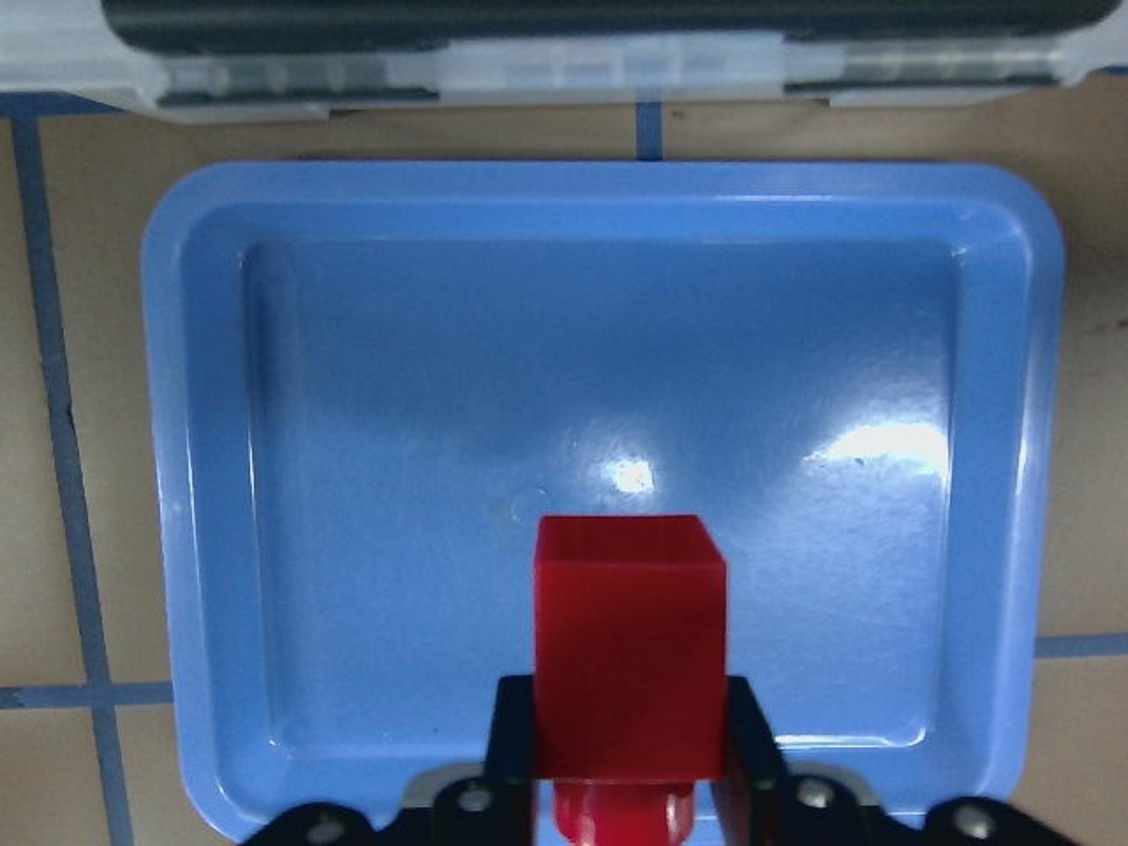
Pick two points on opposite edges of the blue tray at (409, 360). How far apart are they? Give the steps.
True size ≈ 33.7 cm
Opposite edges: (160, 503), (1046, 472)
Size in the image = √((1046 - 160)² + (503 - 472)²) = 887 px
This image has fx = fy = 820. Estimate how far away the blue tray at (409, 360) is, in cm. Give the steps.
Distance = focal length · true size / size in the image = 820 · 33.7 / 887 = 31.2 cm
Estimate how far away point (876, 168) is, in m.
0.292
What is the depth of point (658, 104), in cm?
30.9
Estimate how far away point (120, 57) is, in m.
0.149
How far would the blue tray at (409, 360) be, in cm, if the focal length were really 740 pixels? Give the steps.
Distance = focal length · true size / size in the image = 740 · 33.7 / 887 = 28.1 cm
